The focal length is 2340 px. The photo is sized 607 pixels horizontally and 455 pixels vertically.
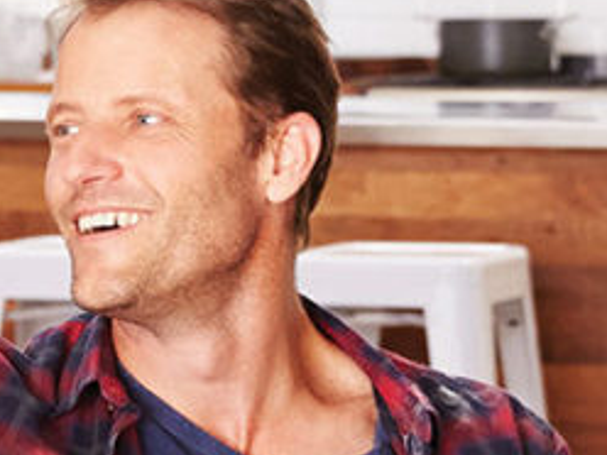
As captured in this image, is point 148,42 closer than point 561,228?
Yes

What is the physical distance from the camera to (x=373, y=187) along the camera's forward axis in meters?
4.27

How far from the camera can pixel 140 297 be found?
6.73 ft

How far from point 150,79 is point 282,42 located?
145 mm

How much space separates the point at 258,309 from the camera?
216 cm

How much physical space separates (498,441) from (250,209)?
1.02 ft

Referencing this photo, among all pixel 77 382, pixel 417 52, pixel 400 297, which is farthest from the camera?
pixel 417 52

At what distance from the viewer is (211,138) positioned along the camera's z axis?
6.98ft

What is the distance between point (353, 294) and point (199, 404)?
5.40ft

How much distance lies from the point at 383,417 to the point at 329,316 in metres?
0.16

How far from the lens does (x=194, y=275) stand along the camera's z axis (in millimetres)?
2093

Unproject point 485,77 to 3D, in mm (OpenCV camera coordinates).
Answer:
(522, -431, 6770)

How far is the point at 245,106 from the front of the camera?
7.06ft

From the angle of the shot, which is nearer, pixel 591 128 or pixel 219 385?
pixel 219 385

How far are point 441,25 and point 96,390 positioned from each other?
16.0ft

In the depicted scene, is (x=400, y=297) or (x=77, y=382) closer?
(x=77, y=382)

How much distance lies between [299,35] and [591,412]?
2.14 metres

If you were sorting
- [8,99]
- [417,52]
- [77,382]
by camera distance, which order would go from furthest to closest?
1. [417,52]
2. [8,99]
3. [77,382]

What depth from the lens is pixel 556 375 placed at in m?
4.21

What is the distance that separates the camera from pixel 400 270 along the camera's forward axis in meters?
3.72

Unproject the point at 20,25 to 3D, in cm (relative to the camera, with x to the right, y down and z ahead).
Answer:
(-82, -58, 673)

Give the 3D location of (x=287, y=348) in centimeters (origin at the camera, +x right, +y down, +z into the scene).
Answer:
(-1, 11, 217)

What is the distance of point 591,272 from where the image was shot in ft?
13.7
